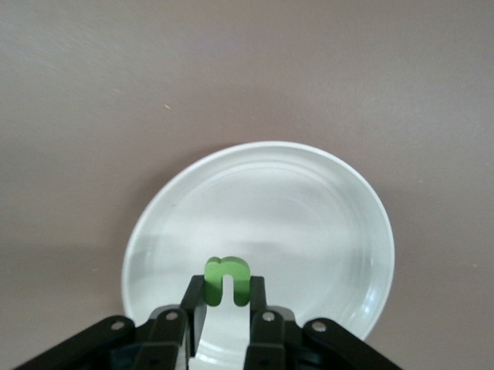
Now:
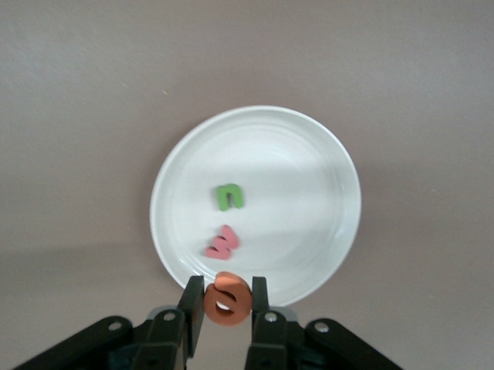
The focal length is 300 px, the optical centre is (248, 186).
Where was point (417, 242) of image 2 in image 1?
[448, 326]
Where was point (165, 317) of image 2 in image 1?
on the gripper
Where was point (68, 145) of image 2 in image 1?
[30, 156]
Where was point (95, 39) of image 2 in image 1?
[87, 26]
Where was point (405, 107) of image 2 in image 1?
[458, 164]
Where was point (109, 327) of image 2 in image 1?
on the gripper
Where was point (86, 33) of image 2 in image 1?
[75, 16]
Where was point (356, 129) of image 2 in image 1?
[396, 183]
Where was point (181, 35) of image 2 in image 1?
[200, 37]
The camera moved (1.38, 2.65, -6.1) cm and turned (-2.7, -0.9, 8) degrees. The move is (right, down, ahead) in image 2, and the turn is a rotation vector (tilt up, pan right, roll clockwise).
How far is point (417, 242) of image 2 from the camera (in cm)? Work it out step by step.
Same point in image 1: (448, 326)
Lens distortion: small
With the camera's turn undone = (448, 326) rotated by (2.7, 0.9, -8) degrees = (468, 282)
Parallax in x = 468 − 417 = 51 px
Pixels from centre = 468 − 248 = 220 px
Depth = (focal length × move right − pixels from centre × move ahead) ÷ parallax = (300 × 1.38 − 220 × (-6.1)) ÷ 51 = (414 − (-1342)) ÷ 51 = 1756 ÷ 51 = 34.4 cm
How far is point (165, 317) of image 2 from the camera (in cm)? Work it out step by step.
Same point in image 1: it moves with the camera, so can't triangulate
Depth by eye ≈ 11.6 cm
